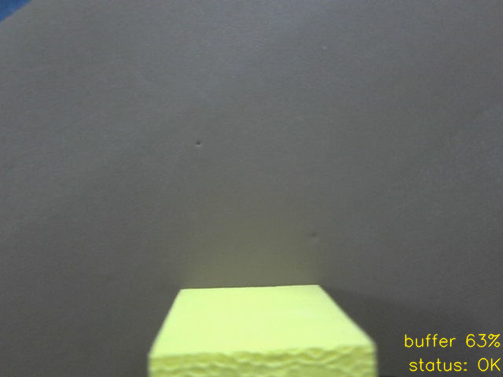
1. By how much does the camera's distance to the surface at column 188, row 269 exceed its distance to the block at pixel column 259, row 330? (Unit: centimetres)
4.6 cm
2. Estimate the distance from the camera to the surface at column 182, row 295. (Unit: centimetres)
14.6 cm
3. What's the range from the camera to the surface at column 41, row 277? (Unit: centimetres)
15.2 cm
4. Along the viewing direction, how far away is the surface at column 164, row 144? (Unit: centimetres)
15.4 cm
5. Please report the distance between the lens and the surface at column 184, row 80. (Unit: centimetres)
15.5 cm
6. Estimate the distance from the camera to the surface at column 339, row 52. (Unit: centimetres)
15.8 cm
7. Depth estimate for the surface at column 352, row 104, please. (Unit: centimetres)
15.8 cm
